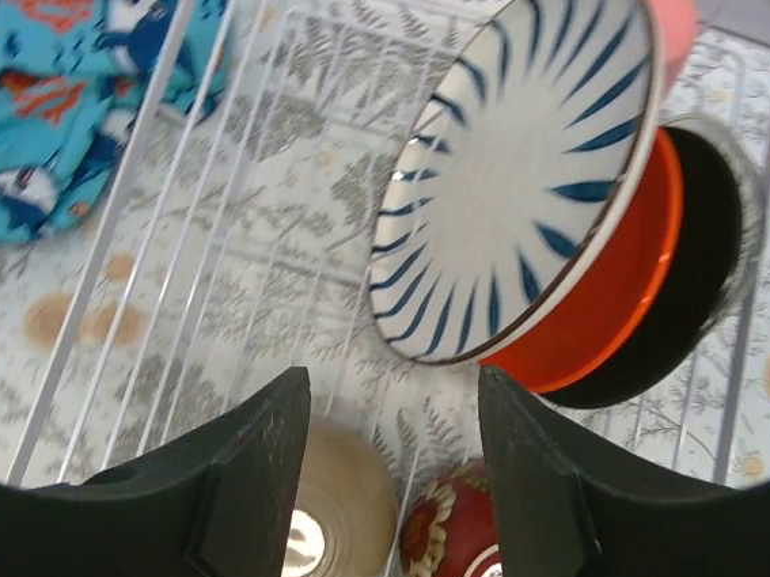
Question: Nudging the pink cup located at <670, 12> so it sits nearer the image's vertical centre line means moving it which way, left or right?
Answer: left

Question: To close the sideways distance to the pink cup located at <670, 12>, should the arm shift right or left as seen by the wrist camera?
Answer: right

